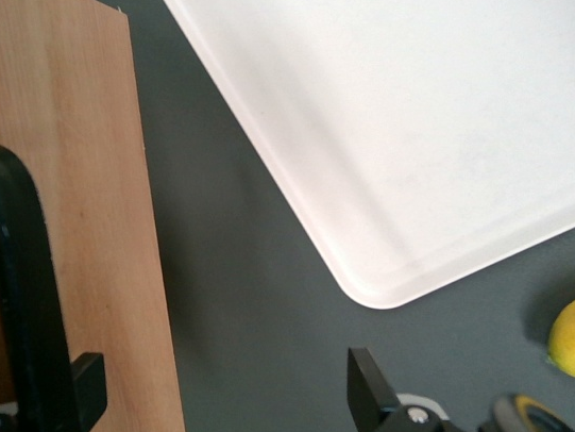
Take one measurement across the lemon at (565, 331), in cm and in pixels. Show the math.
Real size ≈ 4.1 cm
Opposite edges: (565, 306), (565, 371)
Size in the image = 371 - 306 = 65 px
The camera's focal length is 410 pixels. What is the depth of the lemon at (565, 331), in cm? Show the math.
Depth = focal length · real size / size in the image = 410 · 4.1 / 65 = 25.9 cm
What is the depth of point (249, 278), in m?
0.371
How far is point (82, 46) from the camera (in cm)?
17.4
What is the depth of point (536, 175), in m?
0.274
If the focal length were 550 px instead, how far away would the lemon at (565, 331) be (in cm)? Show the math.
Depth = focal length · real size / size in the image = 550 · 4.1 / 65 = 34.7 cm
